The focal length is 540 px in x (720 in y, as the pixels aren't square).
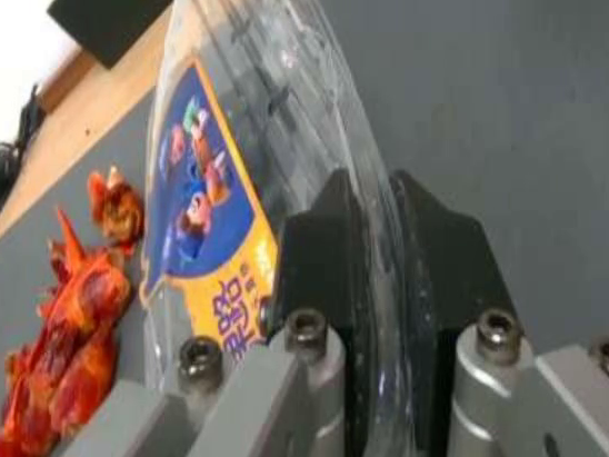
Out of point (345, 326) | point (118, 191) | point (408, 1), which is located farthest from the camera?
point (118, 191)

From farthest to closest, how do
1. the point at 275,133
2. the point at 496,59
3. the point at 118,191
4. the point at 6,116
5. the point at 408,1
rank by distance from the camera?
1. the point at 6,116
2. the point at 118,191
3. the point at 408,1
4. the point at 496,59
5. the point at 275,133

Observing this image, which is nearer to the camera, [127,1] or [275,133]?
[275,133]

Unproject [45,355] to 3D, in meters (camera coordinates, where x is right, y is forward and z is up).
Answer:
(-0.138, 0.296, -0.050)

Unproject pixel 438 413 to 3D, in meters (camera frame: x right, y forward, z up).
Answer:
(0.024, 0.097, -0.025)

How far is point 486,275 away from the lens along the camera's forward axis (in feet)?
0.330

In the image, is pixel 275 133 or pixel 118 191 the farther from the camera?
pixel 118 191

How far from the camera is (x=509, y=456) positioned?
84 millimetres

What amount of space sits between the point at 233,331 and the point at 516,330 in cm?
8.9

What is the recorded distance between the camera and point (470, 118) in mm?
191

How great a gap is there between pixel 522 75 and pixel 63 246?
30.4cm

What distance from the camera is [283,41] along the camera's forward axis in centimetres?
16.8

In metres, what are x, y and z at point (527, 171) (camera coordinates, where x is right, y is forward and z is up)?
(0.070, 0.165, 0.013)

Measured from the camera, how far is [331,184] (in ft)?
0.413

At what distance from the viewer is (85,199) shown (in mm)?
457

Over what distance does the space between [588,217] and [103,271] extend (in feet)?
0.804

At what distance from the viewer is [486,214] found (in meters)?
0.169

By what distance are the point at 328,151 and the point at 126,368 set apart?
0.586ft

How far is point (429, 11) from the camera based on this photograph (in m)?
0.236

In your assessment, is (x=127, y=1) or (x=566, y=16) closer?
(x=566, y=16)

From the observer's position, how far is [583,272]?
0.139 metres

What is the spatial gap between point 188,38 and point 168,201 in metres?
0.044

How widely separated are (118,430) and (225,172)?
0.100m
